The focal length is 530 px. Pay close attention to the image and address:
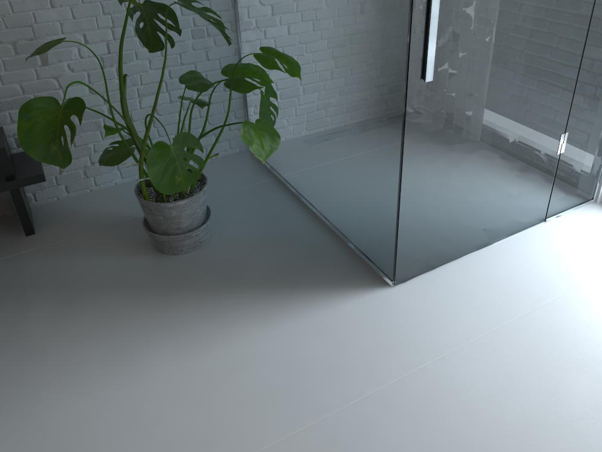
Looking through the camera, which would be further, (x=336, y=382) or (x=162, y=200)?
(x=162, y=200)

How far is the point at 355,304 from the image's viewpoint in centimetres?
204

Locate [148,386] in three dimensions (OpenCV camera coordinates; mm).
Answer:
(-490, 510, 1774)

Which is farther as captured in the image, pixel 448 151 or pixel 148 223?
pixel 148 223

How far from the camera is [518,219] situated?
2.31 metres

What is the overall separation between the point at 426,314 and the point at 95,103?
5.99 ft

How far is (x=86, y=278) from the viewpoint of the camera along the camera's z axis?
2224 millimetres

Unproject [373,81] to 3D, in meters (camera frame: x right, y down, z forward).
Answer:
(0.25, -0.49, 1.79)

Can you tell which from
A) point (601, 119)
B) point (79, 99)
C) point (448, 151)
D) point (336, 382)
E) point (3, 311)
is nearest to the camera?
point (79, 99)

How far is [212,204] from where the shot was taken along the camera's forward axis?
2.65 meters

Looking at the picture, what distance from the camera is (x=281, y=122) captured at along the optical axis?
2599mm

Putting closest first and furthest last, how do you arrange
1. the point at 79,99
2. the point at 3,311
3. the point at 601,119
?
the point at 79,99, the point at 3,311, the point at 601,119

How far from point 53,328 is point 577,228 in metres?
2.19

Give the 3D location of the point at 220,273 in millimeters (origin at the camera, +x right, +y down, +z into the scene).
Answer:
(-330, 192, 2217)

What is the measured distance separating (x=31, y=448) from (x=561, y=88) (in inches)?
85.3

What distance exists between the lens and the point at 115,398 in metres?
1.74

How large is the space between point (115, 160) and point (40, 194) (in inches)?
28.9

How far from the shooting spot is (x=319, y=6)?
1947 millimetres

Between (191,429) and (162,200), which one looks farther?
(162,200)

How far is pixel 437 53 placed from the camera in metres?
1.63

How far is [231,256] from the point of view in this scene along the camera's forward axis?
90.8 inches

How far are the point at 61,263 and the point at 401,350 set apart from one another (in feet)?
4.79

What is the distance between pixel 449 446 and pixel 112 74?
2.14 metres
